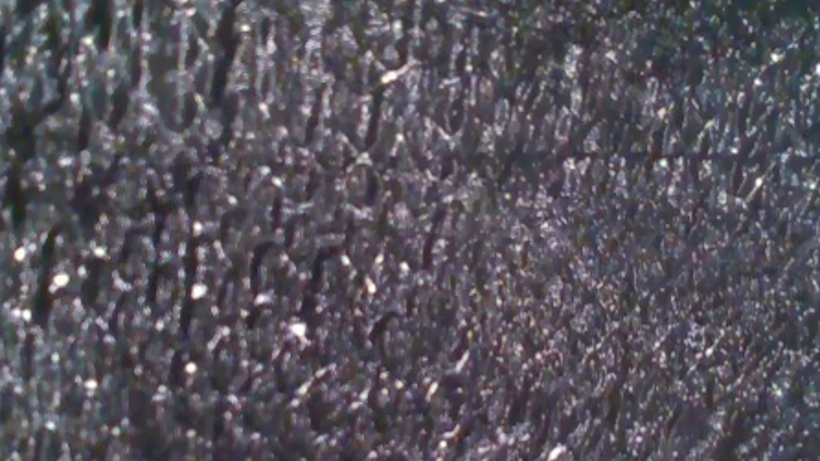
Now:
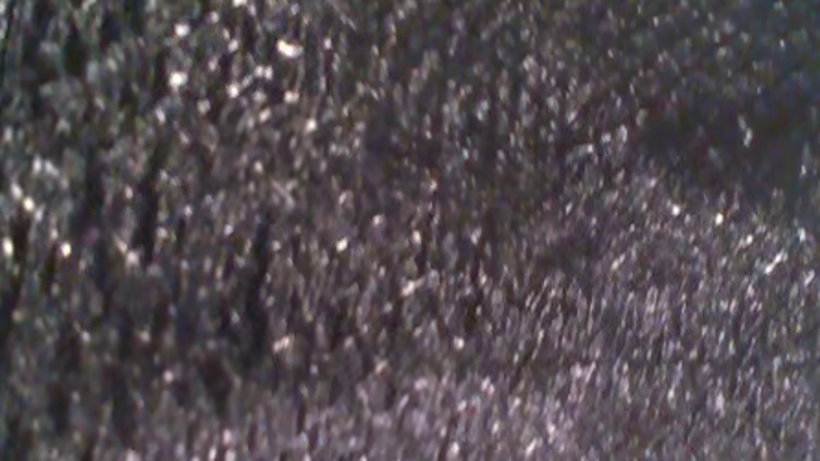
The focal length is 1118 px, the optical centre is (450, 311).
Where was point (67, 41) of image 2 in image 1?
out of view
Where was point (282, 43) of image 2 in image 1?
out of view
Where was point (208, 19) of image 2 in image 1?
out of view
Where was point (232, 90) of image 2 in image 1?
out of view
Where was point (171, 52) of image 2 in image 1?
out of view
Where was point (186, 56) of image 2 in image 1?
out of view
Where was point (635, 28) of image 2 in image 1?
out of view
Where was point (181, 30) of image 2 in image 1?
out of view
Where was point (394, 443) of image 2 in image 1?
[377, 237]
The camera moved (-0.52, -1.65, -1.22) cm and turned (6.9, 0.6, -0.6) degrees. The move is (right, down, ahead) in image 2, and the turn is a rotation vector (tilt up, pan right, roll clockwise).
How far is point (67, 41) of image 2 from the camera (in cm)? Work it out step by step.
In image 1: out of view, so can't triangulate
Estimated depth: about 25.2 cm
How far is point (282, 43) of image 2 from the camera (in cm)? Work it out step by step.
In image 1: out of view, so can't triangulate
Estimated depth: about 26.7 cm
